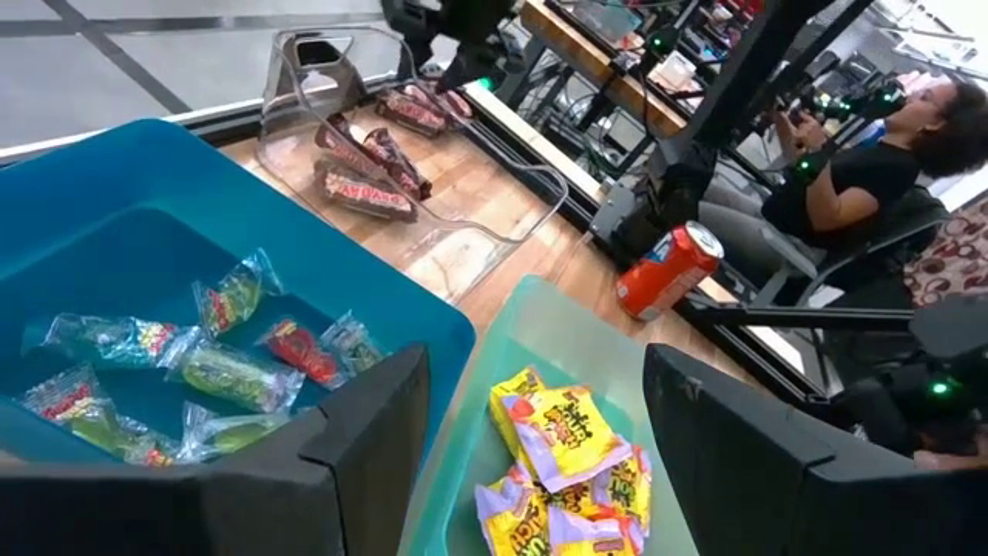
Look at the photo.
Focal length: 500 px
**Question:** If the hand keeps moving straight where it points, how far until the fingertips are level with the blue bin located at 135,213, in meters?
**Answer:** 0.235 meters

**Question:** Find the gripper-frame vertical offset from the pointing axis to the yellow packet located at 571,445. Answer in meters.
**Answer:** down: 0.188 meters

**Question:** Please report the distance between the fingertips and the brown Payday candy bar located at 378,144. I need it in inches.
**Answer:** 17.3 inches

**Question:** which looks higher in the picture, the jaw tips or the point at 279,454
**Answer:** the jaw tips

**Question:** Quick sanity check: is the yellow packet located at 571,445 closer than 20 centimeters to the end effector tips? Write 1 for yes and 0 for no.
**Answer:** 0

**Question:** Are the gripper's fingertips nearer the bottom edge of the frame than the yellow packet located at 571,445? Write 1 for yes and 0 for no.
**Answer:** 0

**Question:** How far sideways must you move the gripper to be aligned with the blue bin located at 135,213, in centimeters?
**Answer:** left: 25.7 centimeters

